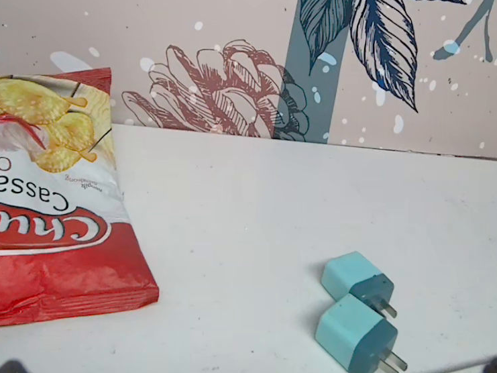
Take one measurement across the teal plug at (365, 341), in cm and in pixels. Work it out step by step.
True size ≈ 4.4 cm
Edges: (342, 365), (386, 321)
Size in pixels = √((386 - 342)² + (365 - 321)²) = 62 px
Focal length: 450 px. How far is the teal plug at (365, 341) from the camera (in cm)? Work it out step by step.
Distance = focal length · true size / size in pixels = 450 · 4.4 / 62 = 31.9 cm
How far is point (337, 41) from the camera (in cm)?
64.6
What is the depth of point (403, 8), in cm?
64.4
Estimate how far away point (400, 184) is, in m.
0.58
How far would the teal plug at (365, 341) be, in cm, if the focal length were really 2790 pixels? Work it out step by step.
Distance = focal length · true size / size in pixels = 2790 · 4.4 / 62 = 198.0 cm
